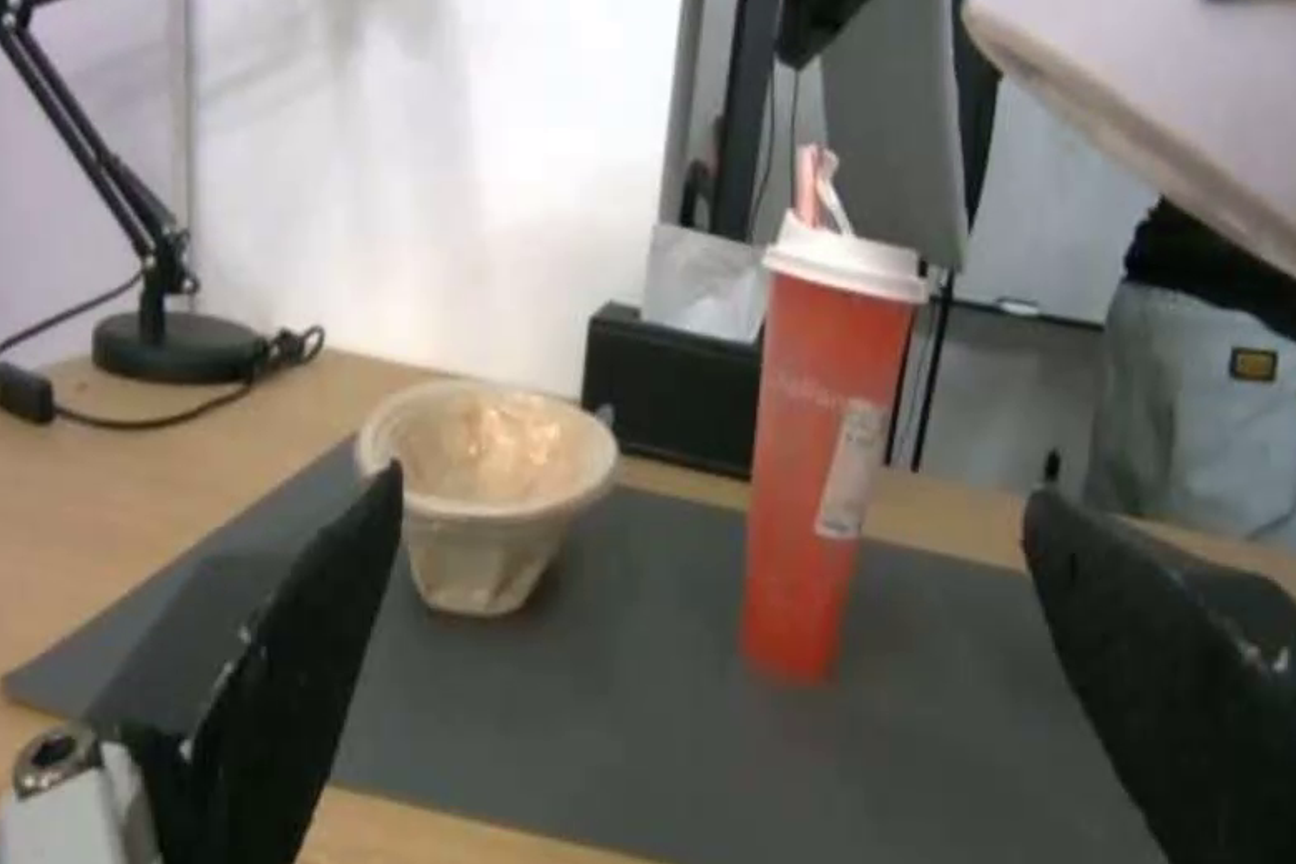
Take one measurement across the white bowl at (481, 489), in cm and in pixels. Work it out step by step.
Actual size: about 13.4 cm
Opposite edges: (375, 410), (558, 546)
Size in pixels = sqrt((558 - 375)^2 + (546 - 410)^2) = 228 px
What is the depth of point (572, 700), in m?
0.410
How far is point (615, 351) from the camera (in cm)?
75.2
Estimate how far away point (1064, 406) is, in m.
2.857
